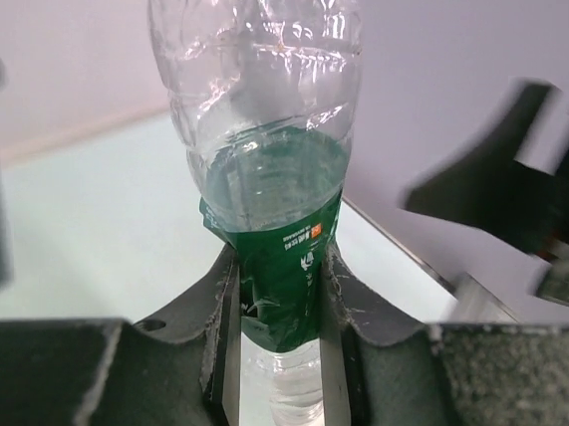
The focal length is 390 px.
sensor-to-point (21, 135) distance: 0.64 metres
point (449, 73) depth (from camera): 0.67 metres
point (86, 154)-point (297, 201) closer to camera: point (297, 201)
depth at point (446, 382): 0.03 metres
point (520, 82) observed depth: 0.61 metres
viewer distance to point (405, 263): 0.81 metres
